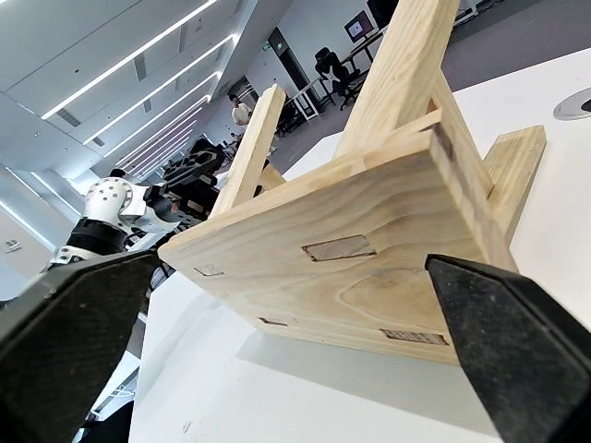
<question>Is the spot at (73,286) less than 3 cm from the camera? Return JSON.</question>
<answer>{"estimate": false}</answer>
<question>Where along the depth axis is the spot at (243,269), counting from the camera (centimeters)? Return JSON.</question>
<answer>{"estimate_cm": 19.2}</answer>
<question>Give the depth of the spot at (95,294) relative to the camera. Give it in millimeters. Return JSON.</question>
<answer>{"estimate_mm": 67}</answer>
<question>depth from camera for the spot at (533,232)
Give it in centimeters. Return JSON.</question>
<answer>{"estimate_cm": 19.7}</answer>
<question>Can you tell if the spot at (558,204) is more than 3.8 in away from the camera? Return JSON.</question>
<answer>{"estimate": true}</answer>
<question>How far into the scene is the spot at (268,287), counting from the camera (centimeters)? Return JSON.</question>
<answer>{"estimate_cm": 20.1}</answer>
